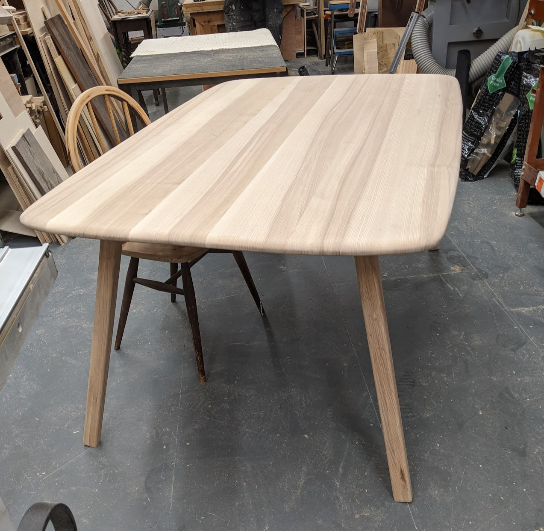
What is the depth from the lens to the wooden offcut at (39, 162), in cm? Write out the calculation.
Opposite edges: (19, 135), (53, 188)
Actual size across the line of sight ~ 31.9 cm
Apparent size = sqrt((53 - 19)**2 + (188 - 135)**2) = 63 px
Focal length ~ 460 px
Depth = focal length * actual size / apparent size = 460 * 31.9 / 63 = 232.9 cm
